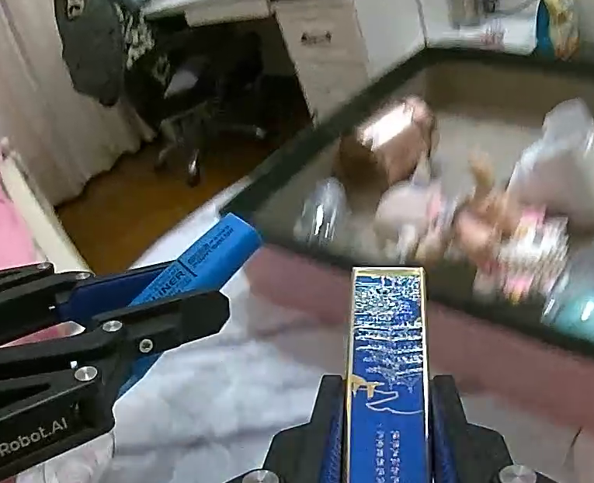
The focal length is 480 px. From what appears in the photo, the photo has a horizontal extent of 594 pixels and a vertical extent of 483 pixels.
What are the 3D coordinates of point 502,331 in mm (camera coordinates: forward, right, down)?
(149, 69, 30)

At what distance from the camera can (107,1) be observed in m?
1.547

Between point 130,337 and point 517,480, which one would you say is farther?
point 130,337

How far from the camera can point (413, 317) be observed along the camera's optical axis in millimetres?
115

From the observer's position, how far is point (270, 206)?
28.1cm

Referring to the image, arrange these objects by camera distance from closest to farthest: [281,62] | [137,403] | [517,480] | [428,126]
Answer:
[517,480], [137,403], [428,126], [281,62]

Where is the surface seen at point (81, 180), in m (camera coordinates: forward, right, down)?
(2.451, -1.198, -0.342)

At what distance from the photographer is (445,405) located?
0.314 feet

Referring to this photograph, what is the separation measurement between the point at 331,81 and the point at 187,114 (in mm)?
813

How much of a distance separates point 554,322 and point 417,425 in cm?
6.9

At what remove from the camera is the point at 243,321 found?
0.866 feet

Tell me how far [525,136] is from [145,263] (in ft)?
0.948

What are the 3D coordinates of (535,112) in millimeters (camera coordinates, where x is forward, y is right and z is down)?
(315, 173, -99)

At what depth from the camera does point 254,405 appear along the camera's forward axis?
0.219m

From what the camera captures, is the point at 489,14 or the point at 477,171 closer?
the point at 477,171

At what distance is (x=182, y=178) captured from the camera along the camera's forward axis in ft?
6.774

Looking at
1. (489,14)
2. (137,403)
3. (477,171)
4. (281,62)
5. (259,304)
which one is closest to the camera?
(477,171)

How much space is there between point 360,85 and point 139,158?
161.3cm

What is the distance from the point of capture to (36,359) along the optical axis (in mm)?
124

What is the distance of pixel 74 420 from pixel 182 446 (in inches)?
4.53

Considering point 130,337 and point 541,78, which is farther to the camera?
point 541,78

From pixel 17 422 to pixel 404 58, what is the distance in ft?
1.102

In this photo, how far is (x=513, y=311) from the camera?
145 mm
